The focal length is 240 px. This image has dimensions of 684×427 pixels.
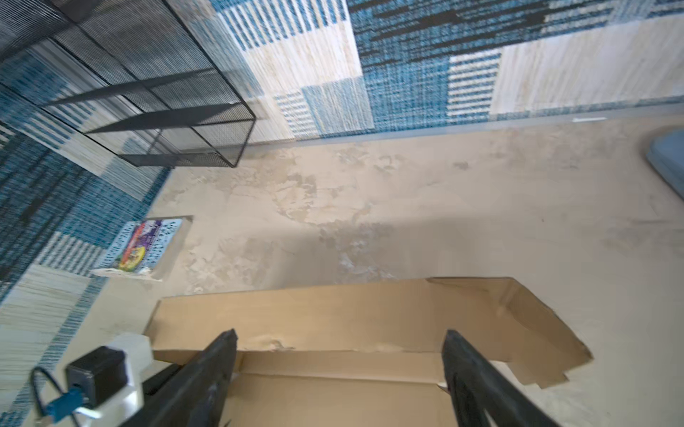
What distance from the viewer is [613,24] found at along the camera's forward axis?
301 mm

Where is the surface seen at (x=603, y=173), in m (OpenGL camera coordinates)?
(0.355, 0.047, -0.321)

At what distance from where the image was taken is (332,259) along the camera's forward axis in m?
0.391

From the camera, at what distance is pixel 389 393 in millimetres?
285

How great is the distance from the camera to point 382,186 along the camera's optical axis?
1.398 ft

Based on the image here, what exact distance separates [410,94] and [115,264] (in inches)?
27.05

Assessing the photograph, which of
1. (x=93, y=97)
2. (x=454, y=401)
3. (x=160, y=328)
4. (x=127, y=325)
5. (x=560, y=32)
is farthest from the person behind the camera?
(x=127, y=325)

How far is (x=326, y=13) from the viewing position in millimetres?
363

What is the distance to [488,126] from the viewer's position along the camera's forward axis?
1.376 feet

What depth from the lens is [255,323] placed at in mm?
203

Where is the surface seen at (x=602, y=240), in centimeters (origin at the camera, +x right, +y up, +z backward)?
(31.6, -3.3, -28.7)

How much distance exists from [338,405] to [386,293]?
0.201m

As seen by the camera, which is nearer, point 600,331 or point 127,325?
point 600,331

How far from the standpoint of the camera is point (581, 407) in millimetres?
232

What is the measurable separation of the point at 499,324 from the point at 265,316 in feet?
0.573

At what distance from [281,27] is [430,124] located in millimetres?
313

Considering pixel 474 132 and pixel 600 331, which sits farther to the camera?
pixel 474 132

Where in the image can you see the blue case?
(670, 163)
